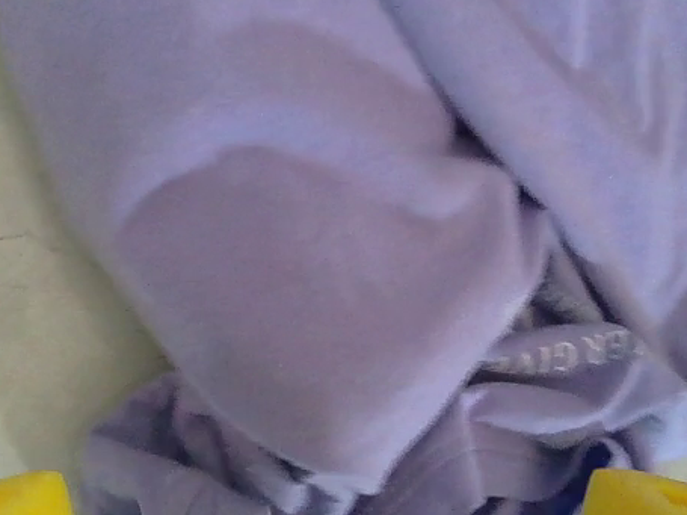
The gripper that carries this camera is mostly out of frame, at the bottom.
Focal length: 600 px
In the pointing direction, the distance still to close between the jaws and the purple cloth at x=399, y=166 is ten centimetres.
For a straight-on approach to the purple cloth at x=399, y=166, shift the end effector two centimetres right and three centimetres up.
